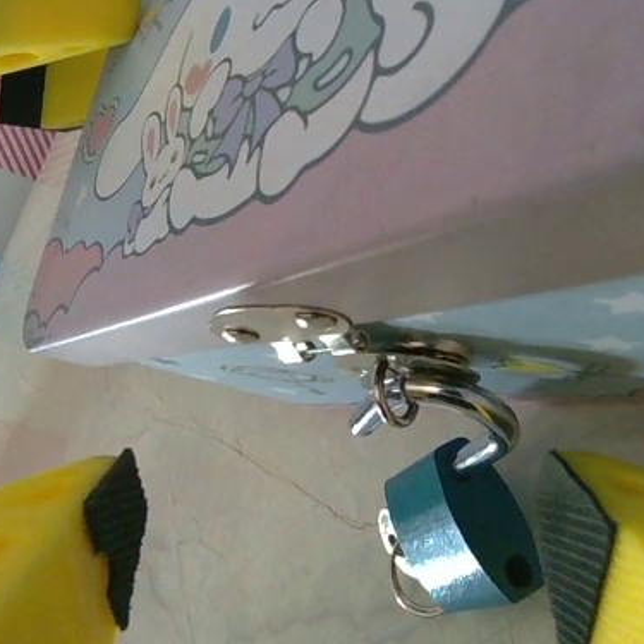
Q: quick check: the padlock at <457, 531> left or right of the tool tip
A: Right.
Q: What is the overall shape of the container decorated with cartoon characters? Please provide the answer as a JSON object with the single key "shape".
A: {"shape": "rectangular box"}
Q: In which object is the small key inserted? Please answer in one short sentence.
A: The small key is inserted in the teal padlock.
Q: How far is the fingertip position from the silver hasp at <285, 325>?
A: About 0.027 metres.
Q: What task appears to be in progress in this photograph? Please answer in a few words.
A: Attaching or removing a padlock.
